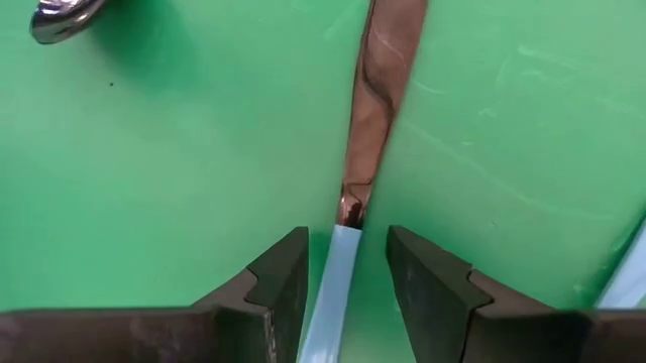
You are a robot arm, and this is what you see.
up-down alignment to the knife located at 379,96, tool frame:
up 46 mm
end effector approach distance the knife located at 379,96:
17 mm
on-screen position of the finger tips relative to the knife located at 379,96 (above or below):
below
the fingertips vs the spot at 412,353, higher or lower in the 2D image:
higher
